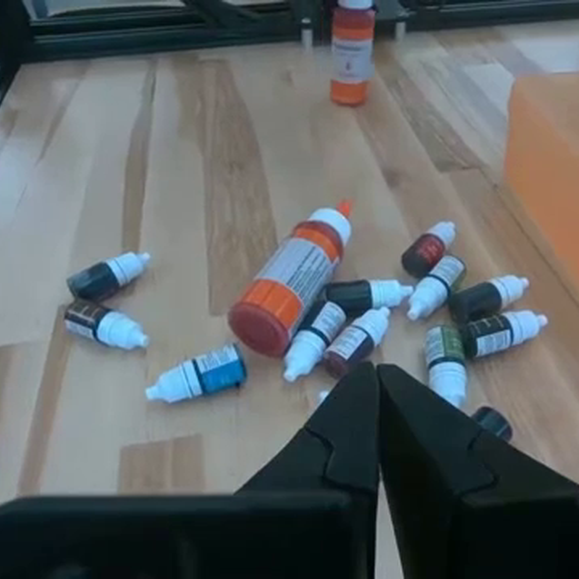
Operator: To look directly at the white cap at pixel (121, 332), should a person sharing the camera's viewpoint turn right or left?
a: left
b: right
Robot: a
Operator: After mirroring the image left-to-right, would the larger red-orange bottle at pixel (353, 31) sit to the left or right of the orange-tipped bottle at pixel (264, 319)?
a: left
b: right
Robot: a
Operator: Ranking the objects by how close they appear to the image's bottom edge, closest first, does the white cap at pixel (121, 332) rank above the larger red-orange bottle at pixel (353, 31)?
a: yes
b: no
Robot: a
Operator: Using a camera frame where z increases straight out from the lens, is the z value of the orange-tipped bottle at pixel (264, 319) smaller than that of the larger red-orange bottle at pixel (353, 31)?
a: yes
b: no
Robot: a
Operator: Rotate the picture 270 degrees clockwise. Does the white cap at pixel (121, 332) end up above or below the larger red-orange bottle at pixel (353, 31)?
a: above
b: below
Robot: b
Operator: Pulled directly away from the camera, would the orange-tipped bottle at pixel (264, 319) lead the way ahead of the larger red-orange bottle at pixel (353, 31)?
a: no
b: yes
Robot: a
